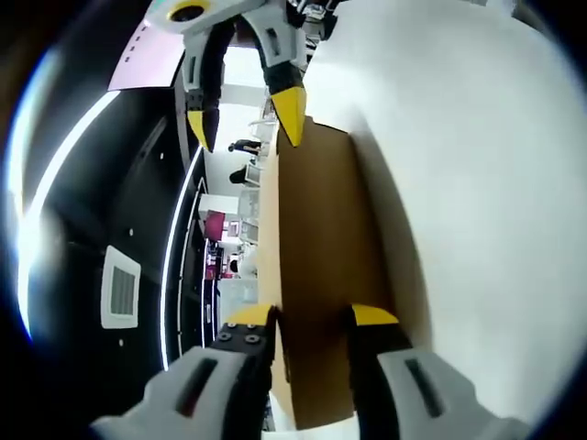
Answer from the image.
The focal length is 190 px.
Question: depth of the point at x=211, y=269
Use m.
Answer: Approx. 2.991 m

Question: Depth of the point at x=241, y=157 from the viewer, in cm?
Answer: Approx. 522.4 cm

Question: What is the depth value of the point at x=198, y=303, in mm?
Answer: Approx. 5109 mm

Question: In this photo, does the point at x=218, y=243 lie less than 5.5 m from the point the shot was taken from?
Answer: Yep

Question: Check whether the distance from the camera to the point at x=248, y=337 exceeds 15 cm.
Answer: Nope

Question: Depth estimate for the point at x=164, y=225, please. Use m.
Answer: Approx. 3.384 m

